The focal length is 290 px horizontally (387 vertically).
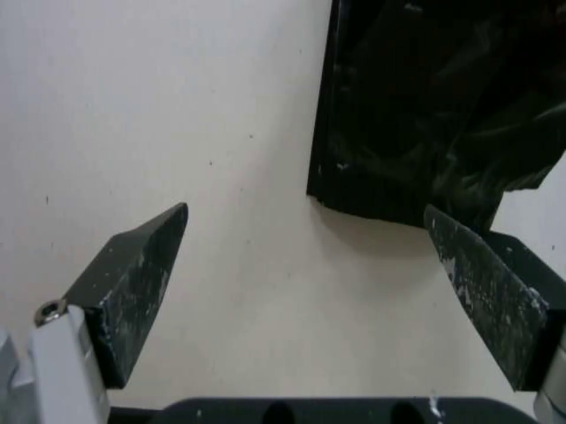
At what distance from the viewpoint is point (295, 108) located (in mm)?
467

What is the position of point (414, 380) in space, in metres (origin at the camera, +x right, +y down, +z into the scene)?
(0.274, 0.257, 0.588)

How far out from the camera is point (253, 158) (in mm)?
484

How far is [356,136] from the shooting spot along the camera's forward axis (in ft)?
1.418

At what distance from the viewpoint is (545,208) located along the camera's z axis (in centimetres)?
51.0

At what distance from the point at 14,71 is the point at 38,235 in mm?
205

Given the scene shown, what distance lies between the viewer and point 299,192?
1.637ft

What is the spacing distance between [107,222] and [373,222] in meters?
0.471

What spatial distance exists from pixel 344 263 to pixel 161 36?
41.8 cm

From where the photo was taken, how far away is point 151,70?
451 mm

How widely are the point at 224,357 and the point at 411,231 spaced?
1.312 ft

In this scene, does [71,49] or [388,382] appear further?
[388,382]

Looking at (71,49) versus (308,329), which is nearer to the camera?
(71,49)

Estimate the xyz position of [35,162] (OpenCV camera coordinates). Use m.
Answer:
(-0.413, -0.066, 0.475)

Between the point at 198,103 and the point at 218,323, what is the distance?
30.4 centimetres

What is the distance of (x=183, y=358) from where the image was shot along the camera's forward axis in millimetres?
565

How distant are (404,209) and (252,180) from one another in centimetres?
24.9

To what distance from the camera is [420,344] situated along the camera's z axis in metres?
0.569

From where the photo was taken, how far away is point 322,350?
1.869 feet

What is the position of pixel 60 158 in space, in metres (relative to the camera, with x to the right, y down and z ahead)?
(-0.371, -0.071, 0.476)
